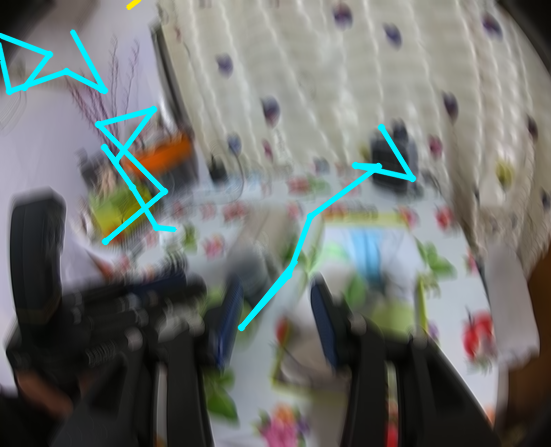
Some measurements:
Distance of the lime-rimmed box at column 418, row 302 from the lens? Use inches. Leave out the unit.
7.8

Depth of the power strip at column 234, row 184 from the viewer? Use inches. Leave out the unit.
24.0

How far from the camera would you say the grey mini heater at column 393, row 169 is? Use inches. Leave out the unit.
15.4

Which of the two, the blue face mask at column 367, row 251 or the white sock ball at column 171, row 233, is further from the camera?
white sock ball

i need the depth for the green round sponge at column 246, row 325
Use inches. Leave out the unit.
9.0

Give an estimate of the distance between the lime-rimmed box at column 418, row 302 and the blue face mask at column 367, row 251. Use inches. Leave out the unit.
3.8

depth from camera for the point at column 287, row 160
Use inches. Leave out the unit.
25.2

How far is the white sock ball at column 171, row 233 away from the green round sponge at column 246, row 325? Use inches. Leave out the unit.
12.0

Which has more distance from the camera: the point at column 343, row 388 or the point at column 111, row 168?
point at column 111, row 168

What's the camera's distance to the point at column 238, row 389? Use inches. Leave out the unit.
7.4

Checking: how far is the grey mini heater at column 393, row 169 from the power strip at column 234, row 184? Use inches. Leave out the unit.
17.1

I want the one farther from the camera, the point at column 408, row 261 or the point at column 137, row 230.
point at column 137, row 230

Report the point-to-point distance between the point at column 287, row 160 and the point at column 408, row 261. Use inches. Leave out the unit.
20.4

